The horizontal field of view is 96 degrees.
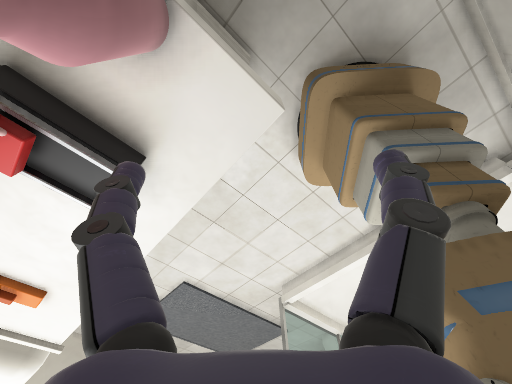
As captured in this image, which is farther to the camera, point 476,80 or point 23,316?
point 476,80

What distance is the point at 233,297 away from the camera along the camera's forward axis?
2.05 meters

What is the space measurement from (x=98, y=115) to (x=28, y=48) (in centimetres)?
15.0

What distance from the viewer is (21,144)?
19.3 cm

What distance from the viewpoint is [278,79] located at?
1049 mm

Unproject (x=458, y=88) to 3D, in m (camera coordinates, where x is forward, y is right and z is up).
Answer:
(1.074, 0.937, 0.479)

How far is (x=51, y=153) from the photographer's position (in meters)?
0.23

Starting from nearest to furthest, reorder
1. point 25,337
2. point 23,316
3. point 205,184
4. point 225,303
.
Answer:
point 205,184, point 23,316, point 25,337, point 225,303

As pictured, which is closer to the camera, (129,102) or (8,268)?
(129,102)

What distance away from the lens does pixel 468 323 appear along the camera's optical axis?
0.975 feet

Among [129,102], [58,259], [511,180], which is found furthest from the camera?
[511,180]

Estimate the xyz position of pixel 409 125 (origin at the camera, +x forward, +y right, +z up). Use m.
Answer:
(0.680, 0.450, 0.195)

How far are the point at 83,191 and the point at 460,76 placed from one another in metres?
1.46

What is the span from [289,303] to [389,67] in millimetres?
1640

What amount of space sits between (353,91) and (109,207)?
0.99 m

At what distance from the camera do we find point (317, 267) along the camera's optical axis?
1770 mm

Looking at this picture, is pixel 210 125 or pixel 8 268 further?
pixel 8 268

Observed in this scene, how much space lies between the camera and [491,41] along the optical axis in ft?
3.03

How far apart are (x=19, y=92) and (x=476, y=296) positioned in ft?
1.85

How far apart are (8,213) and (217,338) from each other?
8.554 ft

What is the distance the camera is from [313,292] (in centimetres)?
183.6

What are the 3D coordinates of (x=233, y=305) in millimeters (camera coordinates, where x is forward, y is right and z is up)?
(2090, -203, -1023)

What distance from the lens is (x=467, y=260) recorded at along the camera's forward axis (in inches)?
13.59
